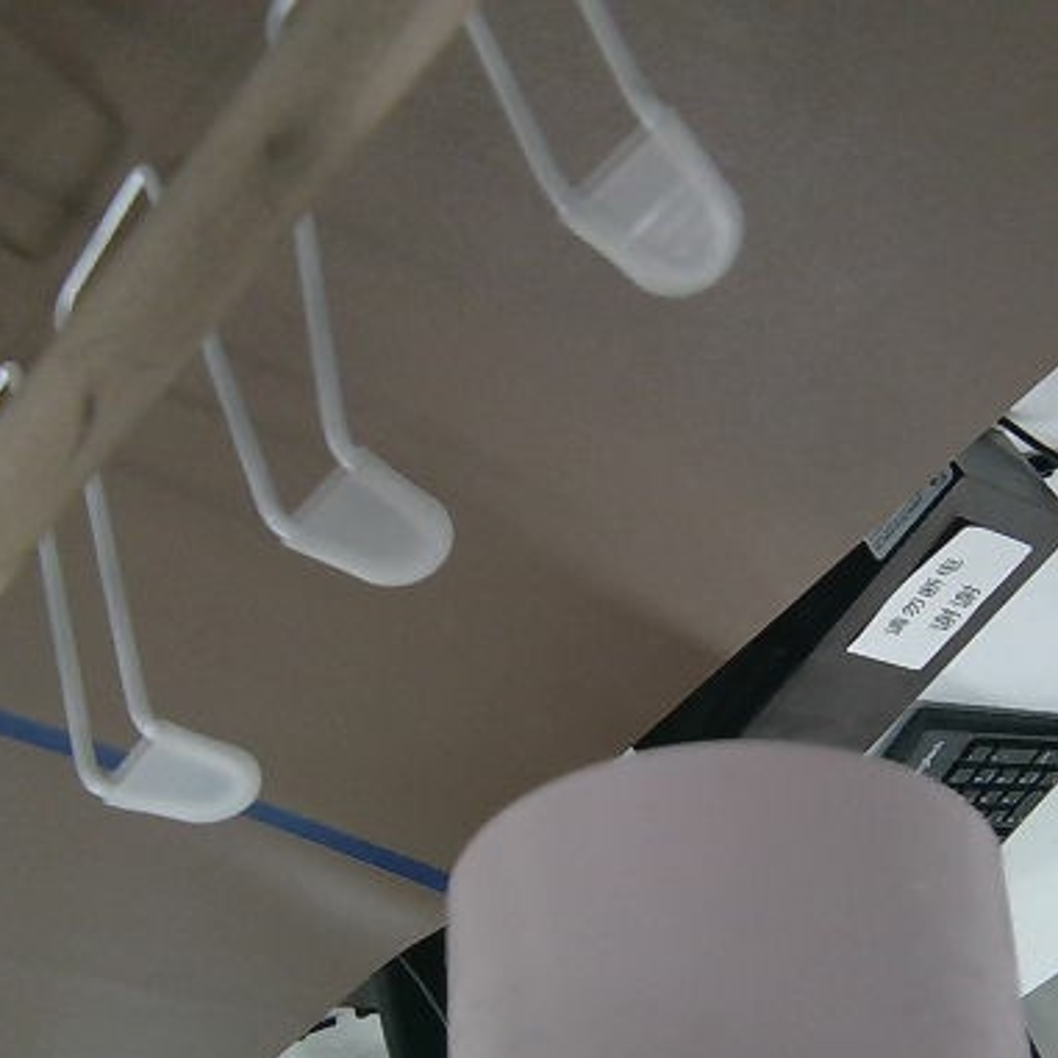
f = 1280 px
[request] I need the length of the white sticker.
[reply] Roughly 7.8 cm.
[request] please estimate depth for the black box
[reply] Roughly 59.3 cm.
[request] Identify the one closer to the camera: the white sticker or the brown worktop.
[reply] The brown worktop.
